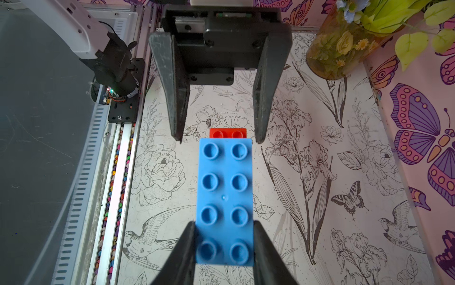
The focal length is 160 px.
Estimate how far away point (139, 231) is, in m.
0.364
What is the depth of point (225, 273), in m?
0.348
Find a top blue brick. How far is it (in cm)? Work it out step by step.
Location: (225, 176)
Endpoints: (197, 202), (252, 201)
Size in pixels = sqrt((252 - 197)^2 + (202 - 201)^2) = 55 px
True size: about 3.0 cm
Distance = focal length * true size / size in pixels = 160 * 3.0 / 55 = 8.7 cm
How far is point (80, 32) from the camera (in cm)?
28.6
